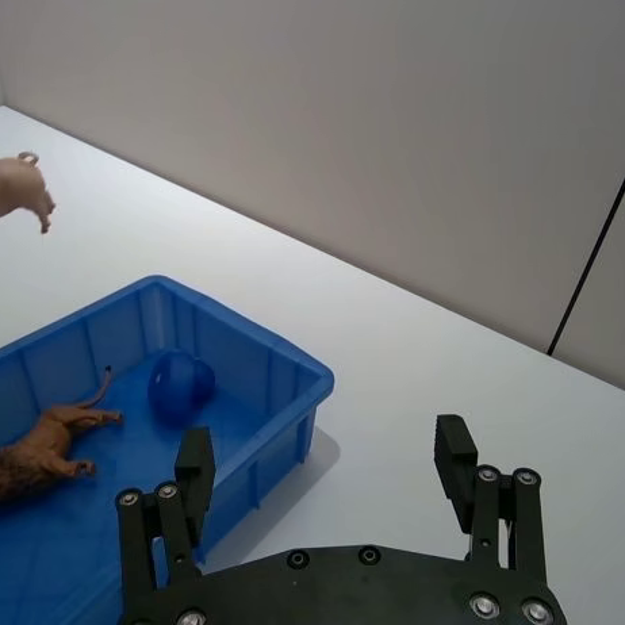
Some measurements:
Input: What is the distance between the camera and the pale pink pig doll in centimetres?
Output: 34.6
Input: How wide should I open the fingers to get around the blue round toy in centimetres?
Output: 4.4
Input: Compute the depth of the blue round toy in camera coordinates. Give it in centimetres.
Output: 37.9
